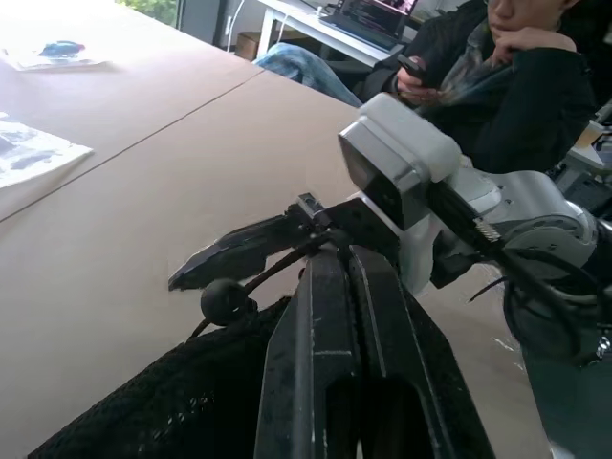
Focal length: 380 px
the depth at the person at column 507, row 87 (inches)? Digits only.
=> 33.4
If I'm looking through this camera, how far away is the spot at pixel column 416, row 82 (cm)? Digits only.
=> 92.1
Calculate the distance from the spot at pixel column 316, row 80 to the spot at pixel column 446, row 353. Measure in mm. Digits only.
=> 746
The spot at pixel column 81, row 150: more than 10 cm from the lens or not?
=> Yes
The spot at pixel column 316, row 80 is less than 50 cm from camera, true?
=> No
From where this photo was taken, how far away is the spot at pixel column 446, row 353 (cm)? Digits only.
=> 6.4
